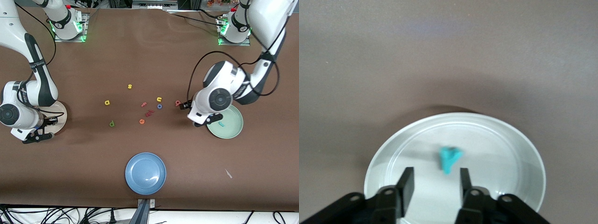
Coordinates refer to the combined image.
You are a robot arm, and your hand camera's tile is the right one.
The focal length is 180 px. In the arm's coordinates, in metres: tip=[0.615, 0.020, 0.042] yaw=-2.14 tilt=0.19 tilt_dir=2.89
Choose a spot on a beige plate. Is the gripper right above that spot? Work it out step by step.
Beige plate: pixel (518, 154)
Going straight down, the gripper lands at: (437, 155)
Error right in the image ≈ 0.088 m
Error up in the image ≈ 0.003 m
Image right, in the arm's axes = (cos(yaw), sin(yaw)) = (cos(-2.14), sin(-2.14)) = (-0.539, -0.842)
Image up, in the arm's axes = (-sin(yaw), cos(yaw)) = (0.842, -0.539)
Move = error right × image right + error up × image up = 0.088 × (-0.539, -0.842) + 0.003 × (0.842, -0.539) = (-0.045, -0.076) m
New position = tip + move = (0.615, 0.020) + (-0.045, -0.076) = (0.570, -0.056) m
Distance to move = √((-0.045)² + (-0.076)²) = 0.088 m
Lined up (within 0.02 m)? 0.088 ≥ 0.02, so no
